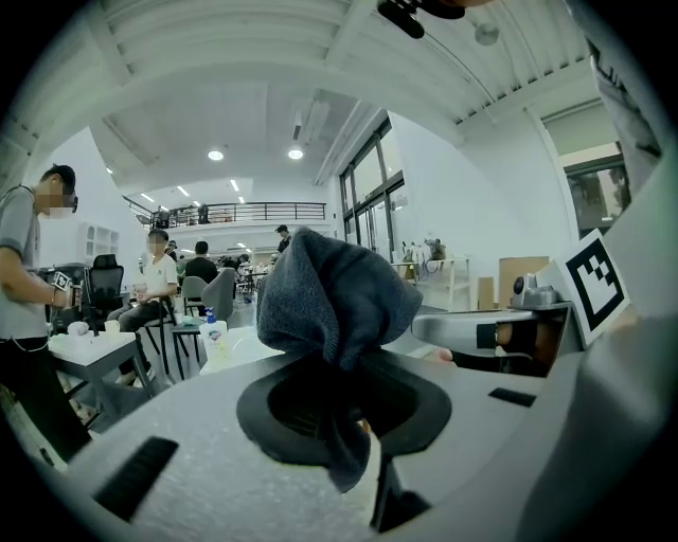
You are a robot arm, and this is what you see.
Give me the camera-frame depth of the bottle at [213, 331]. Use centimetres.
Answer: It's about 43.0 centimetres away.
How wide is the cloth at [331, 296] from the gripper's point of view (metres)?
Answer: About 0.071 metres.
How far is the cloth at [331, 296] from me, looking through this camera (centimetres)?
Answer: Its depth is about 10.0 centimetres.
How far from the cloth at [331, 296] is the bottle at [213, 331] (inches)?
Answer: Close to 22.0 inches.
